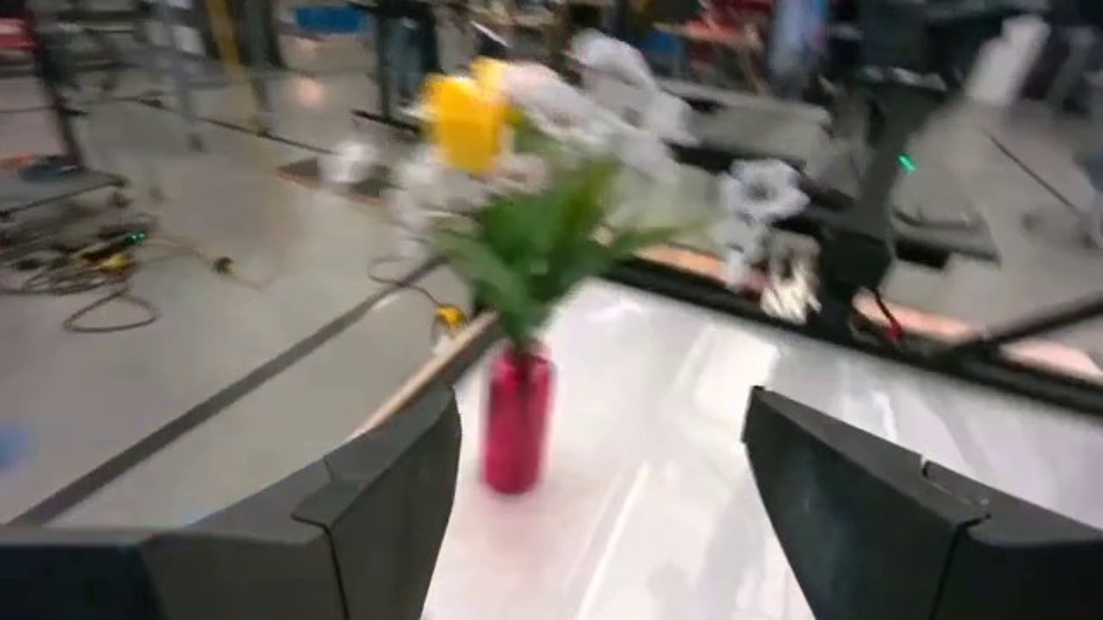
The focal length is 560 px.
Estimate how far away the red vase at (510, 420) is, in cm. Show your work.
True size ≈ 4.9 cm
Edge pixels: (486, 417), (547, 426)
Size in the image = √((547 − 486)² + (426 − 417)²) = 62 px
Depth = focal length × true size ÷ size in the image = 560 × 4.9 ÷ 62 = 44.3 cm
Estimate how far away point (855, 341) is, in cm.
71.5
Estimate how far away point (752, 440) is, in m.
0.105
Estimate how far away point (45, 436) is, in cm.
153.4
